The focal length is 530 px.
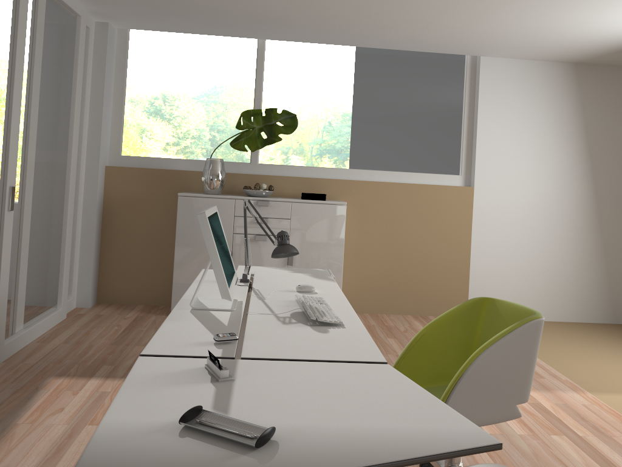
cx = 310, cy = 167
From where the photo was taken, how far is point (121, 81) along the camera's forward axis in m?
5.21

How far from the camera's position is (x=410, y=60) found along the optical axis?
546 centimetres

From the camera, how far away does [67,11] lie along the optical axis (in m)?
4.20

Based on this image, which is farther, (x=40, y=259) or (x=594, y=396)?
(x=40, y=259)

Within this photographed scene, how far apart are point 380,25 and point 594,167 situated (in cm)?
276

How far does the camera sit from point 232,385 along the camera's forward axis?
1493 millimetres

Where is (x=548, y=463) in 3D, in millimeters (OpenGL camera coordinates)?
(1129, -1405, -2538)

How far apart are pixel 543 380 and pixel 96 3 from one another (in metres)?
4.44

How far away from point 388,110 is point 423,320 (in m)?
2.09

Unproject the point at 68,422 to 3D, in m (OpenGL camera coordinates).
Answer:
(-1.21, -1.27, -2.67)

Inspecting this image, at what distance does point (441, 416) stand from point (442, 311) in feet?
13.6

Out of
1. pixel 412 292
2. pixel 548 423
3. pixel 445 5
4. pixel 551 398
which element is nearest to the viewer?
pixel 548 423

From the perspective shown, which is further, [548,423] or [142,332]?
[142,332]

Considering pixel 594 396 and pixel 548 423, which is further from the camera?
pixel 594 396

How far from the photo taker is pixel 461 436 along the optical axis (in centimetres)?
126

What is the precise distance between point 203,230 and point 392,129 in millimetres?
3548

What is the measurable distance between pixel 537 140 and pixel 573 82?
71cm

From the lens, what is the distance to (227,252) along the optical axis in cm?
254

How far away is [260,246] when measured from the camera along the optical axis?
482 centimetres

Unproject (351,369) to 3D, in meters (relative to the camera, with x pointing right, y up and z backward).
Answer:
(0.13, -0.63, -1.67)

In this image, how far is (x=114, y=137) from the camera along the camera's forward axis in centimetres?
520

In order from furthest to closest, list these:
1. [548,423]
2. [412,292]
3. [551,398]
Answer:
[412,292]
[551,398]
[548,423]

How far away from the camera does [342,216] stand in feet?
16.0
